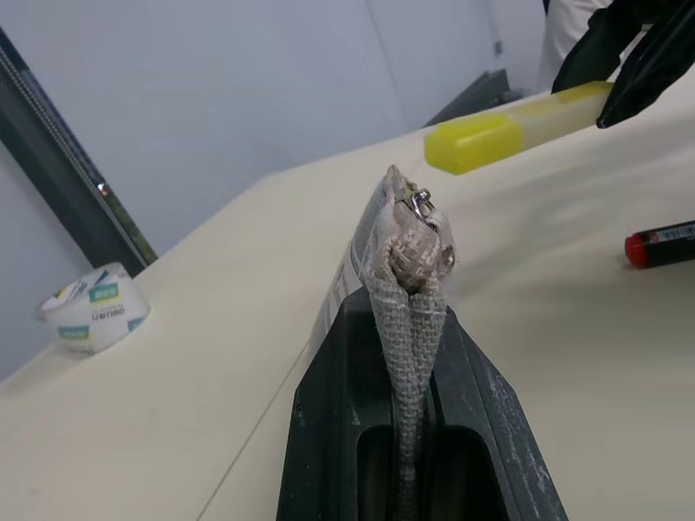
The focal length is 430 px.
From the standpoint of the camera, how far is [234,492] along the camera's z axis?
8.01 inches

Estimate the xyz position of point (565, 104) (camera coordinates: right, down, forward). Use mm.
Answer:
(101, -75, 197)

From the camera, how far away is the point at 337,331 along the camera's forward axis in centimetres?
7.3

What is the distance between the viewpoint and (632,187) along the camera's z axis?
11.80 inches

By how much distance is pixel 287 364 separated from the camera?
11.05 inches

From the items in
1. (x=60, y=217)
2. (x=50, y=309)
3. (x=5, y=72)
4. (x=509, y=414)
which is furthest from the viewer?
(x=60, y=217)

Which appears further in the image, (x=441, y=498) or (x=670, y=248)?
(x=670, y=248)

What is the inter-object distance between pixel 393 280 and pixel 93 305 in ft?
1.440

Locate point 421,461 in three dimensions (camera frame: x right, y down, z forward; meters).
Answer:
(0.011, 0.029, 0.062)

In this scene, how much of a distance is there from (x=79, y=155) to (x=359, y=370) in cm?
90.8

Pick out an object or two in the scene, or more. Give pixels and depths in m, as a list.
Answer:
- pouch fabric (407,315): 0.066 m

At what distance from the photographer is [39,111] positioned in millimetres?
741

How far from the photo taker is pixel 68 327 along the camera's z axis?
0.415 m

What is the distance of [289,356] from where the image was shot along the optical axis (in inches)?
11.33

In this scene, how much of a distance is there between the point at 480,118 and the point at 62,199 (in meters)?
0.849

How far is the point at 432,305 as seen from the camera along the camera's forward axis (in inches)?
2.62

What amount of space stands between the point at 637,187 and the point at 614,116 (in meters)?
0.120

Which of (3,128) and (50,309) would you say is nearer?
(50,309)
